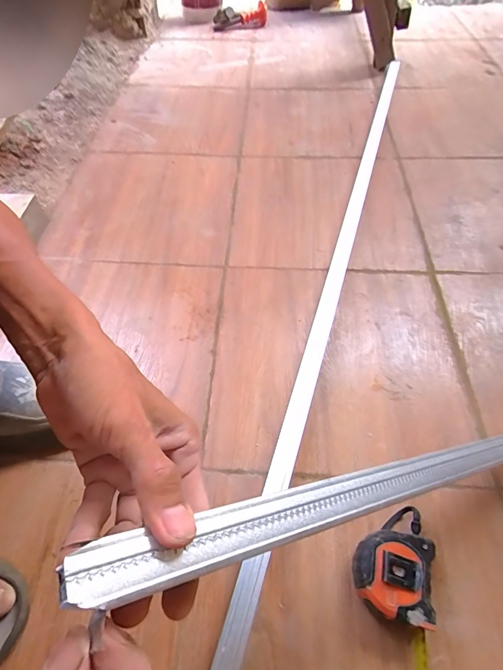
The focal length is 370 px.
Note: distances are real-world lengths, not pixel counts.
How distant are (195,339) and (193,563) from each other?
46.9 cm

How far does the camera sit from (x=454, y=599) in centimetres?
40.9

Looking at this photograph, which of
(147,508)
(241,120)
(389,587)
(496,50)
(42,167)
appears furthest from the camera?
(496,50)

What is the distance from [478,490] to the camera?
0.480 m

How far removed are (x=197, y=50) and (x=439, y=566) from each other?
1.693 m

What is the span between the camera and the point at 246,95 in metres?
1.173

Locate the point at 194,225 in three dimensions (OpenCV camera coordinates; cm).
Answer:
(-12.6, -23.6, 81.2)

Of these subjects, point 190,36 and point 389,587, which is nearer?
point 389,587

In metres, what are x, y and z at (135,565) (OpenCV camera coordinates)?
(-0.052, 0.104, 0.158)

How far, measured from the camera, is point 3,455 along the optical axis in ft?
1.624

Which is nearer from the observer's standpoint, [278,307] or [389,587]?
[389,587]

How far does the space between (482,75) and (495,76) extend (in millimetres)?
65

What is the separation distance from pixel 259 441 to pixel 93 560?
15.04 inches

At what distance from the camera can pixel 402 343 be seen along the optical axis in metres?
0.618

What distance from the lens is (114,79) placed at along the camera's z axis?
1241 mm

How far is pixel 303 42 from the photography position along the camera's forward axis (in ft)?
4.571

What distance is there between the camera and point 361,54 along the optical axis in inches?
54.27

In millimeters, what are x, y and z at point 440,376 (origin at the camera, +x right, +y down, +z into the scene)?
(292, 66, 580)

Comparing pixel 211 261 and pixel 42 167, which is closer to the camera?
pixel 211 261

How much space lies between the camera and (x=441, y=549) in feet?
1.438

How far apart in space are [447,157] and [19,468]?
1.105m

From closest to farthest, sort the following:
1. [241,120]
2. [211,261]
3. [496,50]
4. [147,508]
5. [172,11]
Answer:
[147,508], [211,261], [241,120], [496,50], [172,11]

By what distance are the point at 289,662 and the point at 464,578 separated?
22.1 cm
